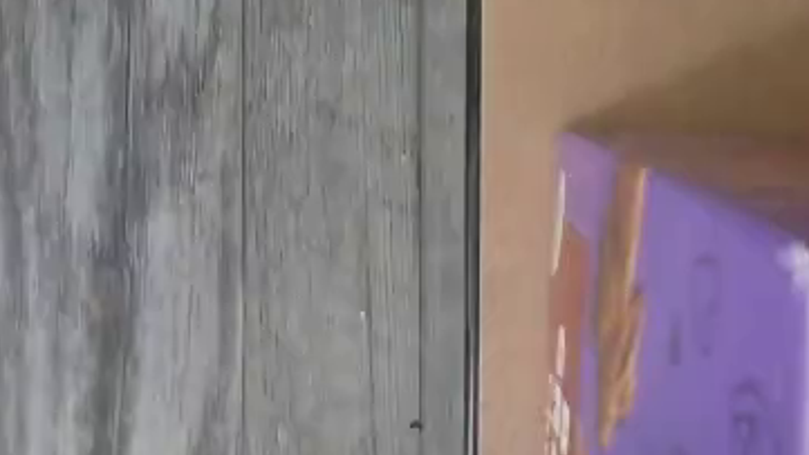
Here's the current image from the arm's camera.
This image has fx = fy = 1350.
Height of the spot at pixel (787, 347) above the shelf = 19.5 cm
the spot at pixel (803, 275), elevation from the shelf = 19.7 cm
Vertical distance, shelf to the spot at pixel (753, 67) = 0.0 cm
